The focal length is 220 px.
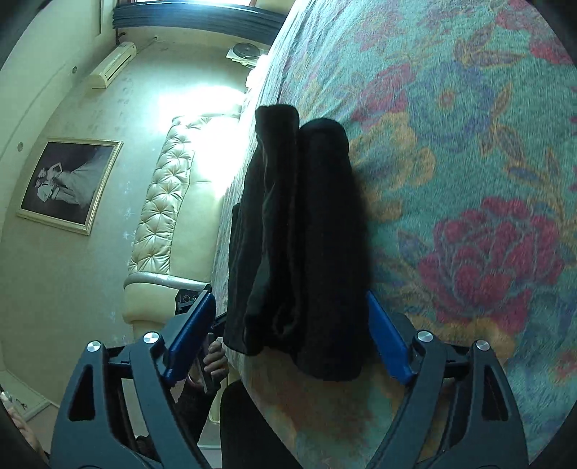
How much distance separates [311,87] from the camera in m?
0.269

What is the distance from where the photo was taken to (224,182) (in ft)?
4.331

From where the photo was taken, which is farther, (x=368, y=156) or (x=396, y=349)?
(x=368, y=156)

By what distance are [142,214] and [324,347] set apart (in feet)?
4.874

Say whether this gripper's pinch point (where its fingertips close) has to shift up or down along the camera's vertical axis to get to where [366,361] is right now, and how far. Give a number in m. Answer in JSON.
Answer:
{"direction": "down", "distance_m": 0.037}

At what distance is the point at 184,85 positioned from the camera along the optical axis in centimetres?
170.4

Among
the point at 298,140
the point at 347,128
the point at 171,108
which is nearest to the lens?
the point at 298,140

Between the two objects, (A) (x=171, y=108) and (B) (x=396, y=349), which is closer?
(B) (x=396, y=349)

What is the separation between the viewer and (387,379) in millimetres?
89

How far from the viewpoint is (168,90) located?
164.8 centimetres

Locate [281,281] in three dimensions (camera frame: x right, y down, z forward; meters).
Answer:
(-0.004, 0.026, 0.119)

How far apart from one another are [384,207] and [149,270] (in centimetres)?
131.1

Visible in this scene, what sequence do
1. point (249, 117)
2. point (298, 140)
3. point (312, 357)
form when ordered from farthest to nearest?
point (249, 117) → point (298, 140) → point (312, 357)

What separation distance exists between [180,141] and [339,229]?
1.658 m

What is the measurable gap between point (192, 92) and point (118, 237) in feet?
4.922

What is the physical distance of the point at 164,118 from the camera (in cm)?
156.2

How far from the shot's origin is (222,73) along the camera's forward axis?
186.6 centimetres

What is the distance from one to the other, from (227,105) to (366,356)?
1.832 metres

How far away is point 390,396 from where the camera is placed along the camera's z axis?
8.3 cm

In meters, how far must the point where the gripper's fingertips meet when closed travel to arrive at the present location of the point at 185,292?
0.390

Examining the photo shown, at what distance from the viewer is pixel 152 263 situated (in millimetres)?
1100

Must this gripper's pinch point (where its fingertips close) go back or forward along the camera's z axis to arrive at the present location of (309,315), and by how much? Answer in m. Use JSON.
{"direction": "back", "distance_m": 0.022}

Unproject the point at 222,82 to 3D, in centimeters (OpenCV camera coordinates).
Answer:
(-68.4, -154.3, 181.6)

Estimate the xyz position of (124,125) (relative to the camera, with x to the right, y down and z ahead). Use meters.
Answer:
(-1.528, -0.998, 1.445)

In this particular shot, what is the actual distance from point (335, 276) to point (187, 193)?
1.362 m

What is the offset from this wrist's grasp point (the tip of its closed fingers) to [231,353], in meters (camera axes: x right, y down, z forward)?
(-0.141, 0.252, 0.339)

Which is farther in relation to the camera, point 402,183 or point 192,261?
point 192,261
